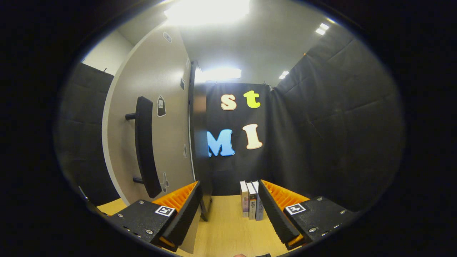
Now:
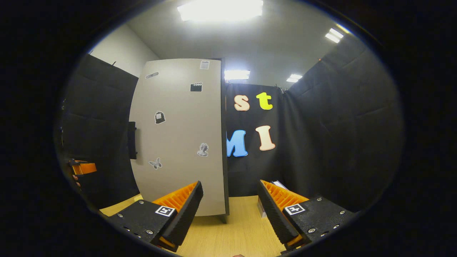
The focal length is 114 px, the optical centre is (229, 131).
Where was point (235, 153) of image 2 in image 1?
[222, 152]
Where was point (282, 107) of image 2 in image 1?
[270, 104]
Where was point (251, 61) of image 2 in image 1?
[240, 60]
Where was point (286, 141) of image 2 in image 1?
[274, 140]
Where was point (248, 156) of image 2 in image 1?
[235, 155]
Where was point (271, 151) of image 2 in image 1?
[258, 149]
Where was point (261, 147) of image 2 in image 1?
[248, 146]
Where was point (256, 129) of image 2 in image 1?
[243, 128]
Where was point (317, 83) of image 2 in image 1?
[303, 78]
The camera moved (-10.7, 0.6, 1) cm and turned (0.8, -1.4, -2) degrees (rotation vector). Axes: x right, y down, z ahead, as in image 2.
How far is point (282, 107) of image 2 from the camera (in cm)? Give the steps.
Same point in image 1: (270, 104)
Lens distortion: too large to triangulate
Depth by eye ≈ 122.5 cm
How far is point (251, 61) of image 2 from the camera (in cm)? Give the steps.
Same point in image 1: (240, 60)
Lens distortion: too large to triangulate
Depth by eye ≈ 213.9 cm
